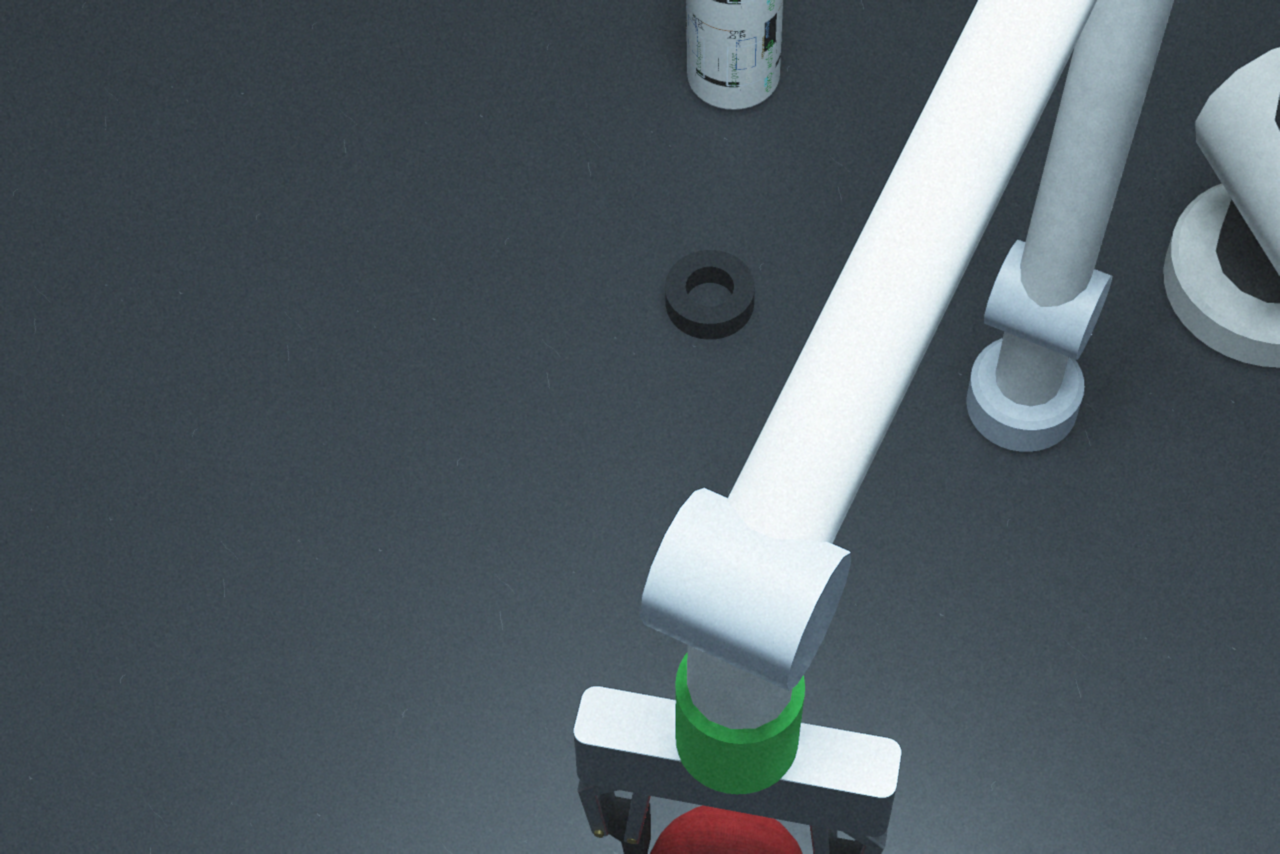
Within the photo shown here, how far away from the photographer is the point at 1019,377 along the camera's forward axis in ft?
4.158

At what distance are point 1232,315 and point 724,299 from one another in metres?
0.328

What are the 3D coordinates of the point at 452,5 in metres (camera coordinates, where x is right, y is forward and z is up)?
(-0.138, 1.522, 0.311)

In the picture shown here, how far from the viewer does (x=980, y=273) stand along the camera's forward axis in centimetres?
138.5

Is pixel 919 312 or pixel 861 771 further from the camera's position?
pixel 861 771

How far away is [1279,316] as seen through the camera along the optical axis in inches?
51.93

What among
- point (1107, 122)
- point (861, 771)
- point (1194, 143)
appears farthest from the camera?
point (1194, 143)

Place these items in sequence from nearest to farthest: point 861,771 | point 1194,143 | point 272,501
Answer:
point 861,771, point 272,501, point 1194,143

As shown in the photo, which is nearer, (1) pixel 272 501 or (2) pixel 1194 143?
(1) pixel 272 501

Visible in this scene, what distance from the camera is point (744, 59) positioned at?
141.3 centimetres

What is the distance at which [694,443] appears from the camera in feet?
4.345

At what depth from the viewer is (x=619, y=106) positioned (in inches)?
57.80

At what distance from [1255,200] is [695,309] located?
1.172ft

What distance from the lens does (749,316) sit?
136.9 cm

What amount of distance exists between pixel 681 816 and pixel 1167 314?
1.925 feet

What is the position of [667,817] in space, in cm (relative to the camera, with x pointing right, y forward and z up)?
(1.6, 119.7, -22.6)

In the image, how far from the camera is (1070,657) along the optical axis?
124.0 cm

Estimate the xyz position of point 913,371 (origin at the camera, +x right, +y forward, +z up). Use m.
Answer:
(0.101, 0.760, 0.020)

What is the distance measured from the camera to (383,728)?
48.43 inches

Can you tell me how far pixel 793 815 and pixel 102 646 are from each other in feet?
1.852

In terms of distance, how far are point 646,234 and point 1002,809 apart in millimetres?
462

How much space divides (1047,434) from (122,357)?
60.6 cm

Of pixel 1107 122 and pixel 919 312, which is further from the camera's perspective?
pixel 1107 122
